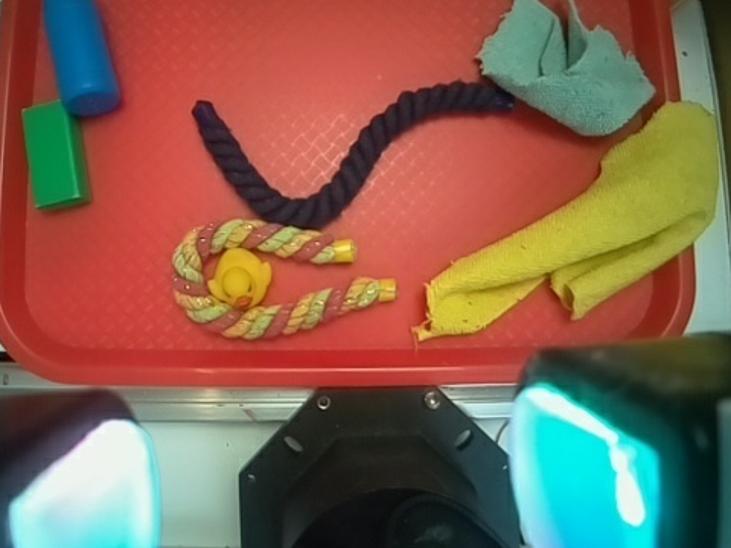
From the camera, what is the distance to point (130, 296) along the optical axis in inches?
10.59

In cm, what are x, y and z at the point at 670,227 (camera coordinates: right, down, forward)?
(17.1, -2.5, 28.0)

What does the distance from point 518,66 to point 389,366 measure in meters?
0.180

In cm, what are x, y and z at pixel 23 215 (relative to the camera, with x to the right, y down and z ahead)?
(-19.2, -3.2, 26.4)

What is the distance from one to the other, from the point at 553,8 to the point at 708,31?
102mm

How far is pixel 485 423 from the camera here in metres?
0.280

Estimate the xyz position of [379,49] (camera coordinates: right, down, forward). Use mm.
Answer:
(9, -129, 283)

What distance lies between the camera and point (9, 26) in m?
0.257

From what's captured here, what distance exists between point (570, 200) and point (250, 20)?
21.1cm

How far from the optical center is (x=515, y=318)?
0.935 ft

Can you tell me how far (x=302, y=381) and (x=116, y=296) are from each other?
113 mm

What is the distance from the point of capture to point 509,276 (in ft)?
0.885

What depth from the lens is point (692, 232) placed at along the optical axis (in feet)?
0.921

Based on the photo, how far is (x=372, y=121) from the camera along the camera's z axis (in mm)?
270

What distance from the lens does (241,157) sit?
10.47 inches

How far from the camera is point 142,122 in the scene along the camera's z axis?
27.2 cm

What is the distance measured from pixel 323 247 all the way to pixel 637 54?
22.3 centimetres

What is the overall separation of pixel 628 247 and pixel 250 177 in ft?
0.693
